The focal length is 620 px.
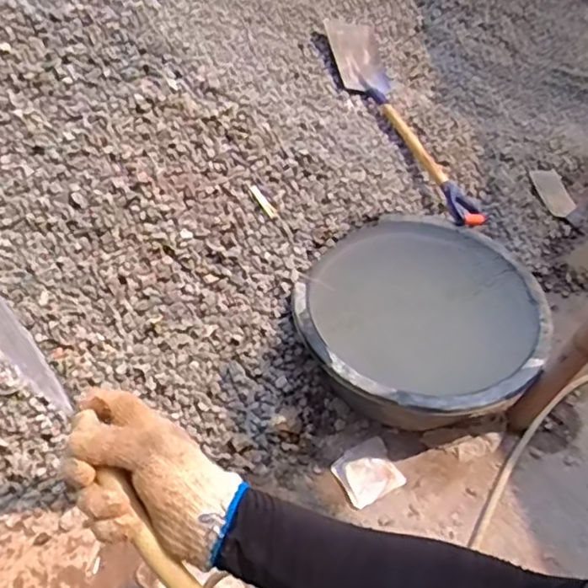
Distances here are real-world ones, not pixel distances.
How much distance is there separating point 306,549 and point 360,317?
1491 millimetres

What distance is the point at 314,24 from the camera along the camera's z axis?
2.587 metres

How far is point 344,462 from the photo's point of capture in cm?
175.7

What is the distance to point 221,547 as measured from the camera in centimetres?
45.4

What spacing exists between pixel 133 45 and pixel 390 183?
940mm

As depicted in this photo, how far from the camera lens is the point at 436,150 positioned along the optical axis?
7.628 ft

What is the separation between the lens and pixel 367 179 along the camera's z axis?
207.6cm

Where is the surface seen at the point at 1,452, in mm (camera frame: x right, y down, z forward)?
(-801, 435, 1696)

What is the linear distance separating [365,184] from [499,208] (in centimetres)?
66.1

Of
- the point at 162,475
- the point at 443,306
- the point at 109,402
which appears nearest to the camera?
the point at 162,475

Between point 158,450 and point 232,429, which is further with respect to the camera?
point 232,429

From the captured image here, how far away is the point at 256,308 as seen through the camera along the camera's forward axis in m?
1.806

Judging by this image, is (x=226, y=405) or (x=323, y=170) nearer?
(x=226, y=405)

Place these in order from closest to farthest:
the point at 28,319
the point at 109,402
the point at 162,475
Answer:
the point at 162,475, the point at 109,402, the point at 28,319

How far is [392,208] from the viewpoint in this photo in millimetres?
2078

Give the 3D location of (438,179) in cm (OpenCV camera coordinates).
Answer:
(52.8, -42.0, 226.2)

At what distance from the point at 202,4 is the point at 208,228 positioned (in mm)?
890

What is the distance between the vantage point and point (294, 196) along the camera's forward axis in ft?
6.226

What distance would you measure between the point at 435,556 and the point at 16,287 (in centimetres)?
153.3

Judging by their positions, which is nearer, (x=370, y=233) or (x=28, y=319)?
(x=28, y=319)

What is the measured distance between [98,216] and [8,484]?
76.5 centimetres

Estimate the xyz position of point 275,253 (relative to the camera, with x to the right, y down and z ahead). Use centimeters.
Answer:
(-5.4, -12.2, 184.4)

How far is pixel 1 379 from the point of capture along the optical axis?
67.07 inches
